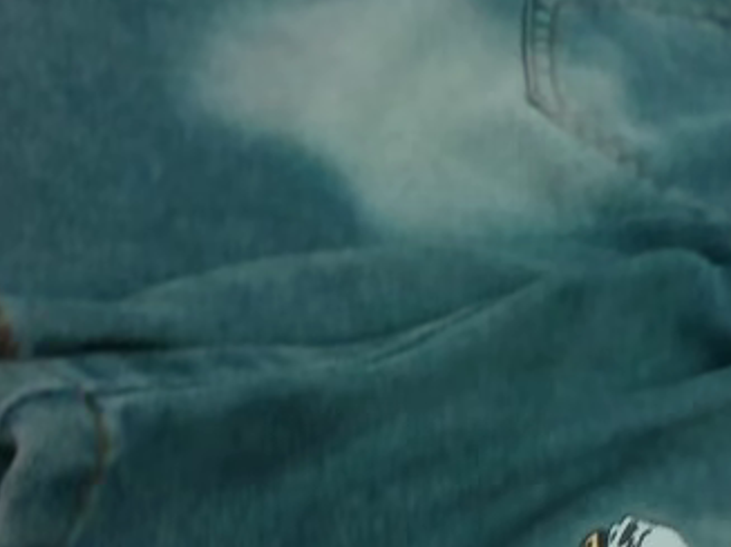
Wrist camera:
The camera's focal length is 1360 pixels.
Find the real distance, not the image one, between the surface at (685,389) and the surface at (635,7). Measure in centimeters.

Close to 20.1 centimeters.

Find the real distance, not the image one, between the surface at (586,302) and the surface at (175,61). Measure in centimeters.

Close to 11.8 centimeters.

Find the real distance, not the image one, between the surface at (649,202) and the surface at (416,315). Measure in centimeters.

Close to 13.2 centimeters.

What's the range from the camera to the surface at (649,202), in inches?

Maybe 15.3 inches.

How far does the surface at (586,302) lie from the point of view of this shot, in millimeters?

About 300 millimeters from the camera.

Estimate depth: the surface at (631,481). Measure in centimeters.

28.8 centimeters from the camera.

